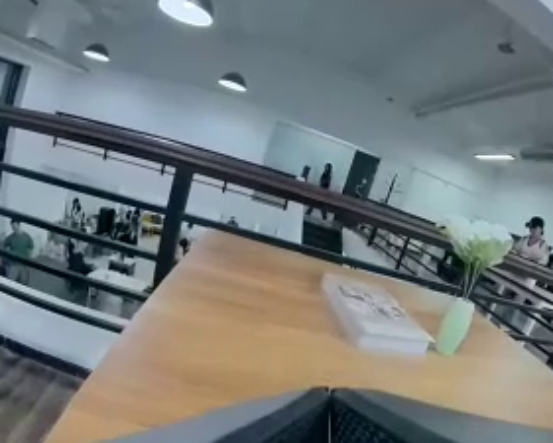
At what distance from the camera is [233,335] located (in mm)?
436

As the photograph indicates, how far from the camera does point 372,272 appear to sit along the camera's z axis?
3.601 ft

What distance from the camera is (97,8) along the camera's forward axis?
13.851 ft

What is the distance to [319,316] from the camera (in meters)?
0.579

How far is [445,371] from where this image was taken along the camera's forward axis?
0.466 m

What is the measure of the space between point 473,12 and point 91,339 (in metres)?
4.397

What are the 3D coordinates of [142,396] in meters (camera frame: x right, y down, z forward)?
(-0.148, 0.180, 0.278)

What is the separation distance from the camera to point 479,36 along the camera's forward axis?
288.2 centimetres

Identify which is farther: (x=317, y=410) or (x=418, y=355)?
(x=418, y=355)

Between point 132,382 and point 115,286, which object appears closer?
point 132,382

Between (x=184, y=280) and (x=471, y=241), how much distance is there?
22.39 inches

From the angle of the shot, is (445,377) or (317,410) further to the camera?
(445,377)

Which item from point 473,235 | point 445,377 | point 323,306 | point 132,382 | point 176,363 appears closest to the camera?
point 132,382

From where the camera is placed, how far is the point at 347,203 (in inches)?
41.41

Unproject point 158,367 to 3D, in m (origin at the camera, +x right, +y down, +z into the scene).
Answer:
(-0.147, 0.171, 0.329)

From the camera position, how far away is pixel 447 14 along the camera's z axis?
2.815 meters

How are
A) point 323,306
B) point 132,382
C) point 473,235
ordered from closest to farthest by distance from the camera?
point 132,382, point 473,235, point 323,306

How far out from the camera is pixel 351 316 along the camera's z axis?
0.544 meters

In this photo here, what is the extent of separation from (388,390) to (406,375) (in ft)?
0.246

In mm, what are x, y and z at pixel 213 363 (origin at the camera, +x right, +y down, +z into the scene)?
(-86, 182, 362)

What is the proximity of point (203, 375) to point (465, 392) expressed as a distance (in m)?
0.439

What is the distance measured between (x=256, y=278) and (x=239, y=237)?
295 millimetres

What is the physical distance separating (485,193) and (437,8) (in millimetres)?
4210
